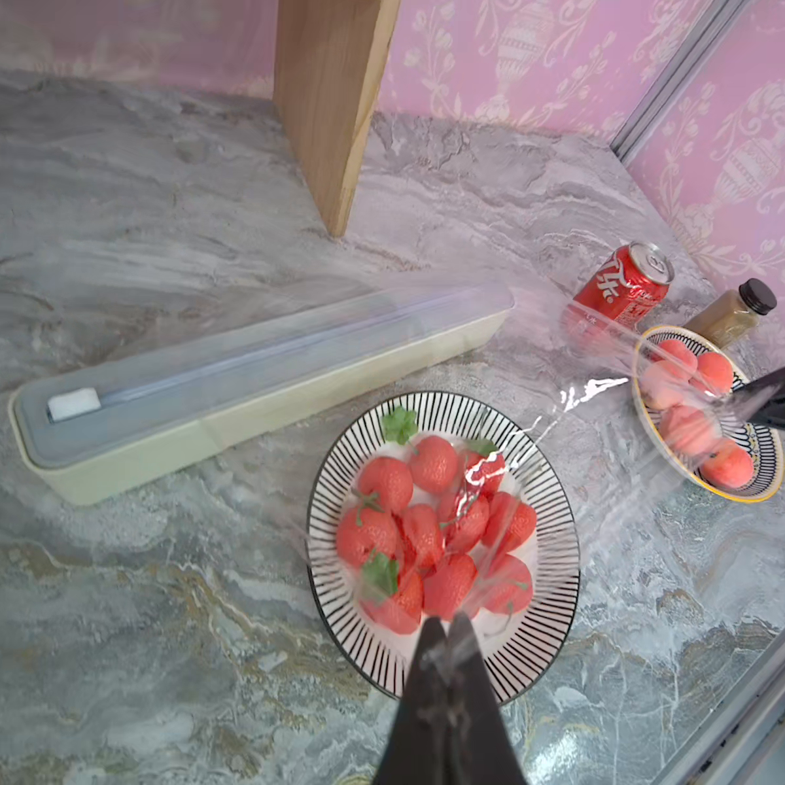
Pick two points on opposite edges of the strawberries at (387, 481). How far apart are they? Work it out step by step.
True size ≈ 3.9 cm
Edges: (366, 465), (411, 499)
Size in pixels = √((411 - 366)² + (499 - 465)²) = 56 px
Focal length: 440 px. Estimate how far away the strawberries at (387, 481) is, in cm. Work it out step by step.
Depth = focal length × true size / size in pixels = 440 × 3.9 / 56 = 30.6 cm
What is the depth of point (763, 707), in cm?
37.9
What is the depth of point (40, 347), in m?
0.299
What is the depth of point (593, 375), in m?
0.500
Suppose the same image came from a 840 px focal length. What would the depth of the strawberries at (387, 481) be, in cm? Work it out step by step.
Depth = focal length × true size / size in pixels = 840 × 3.9 / 56 = 58.5 cm
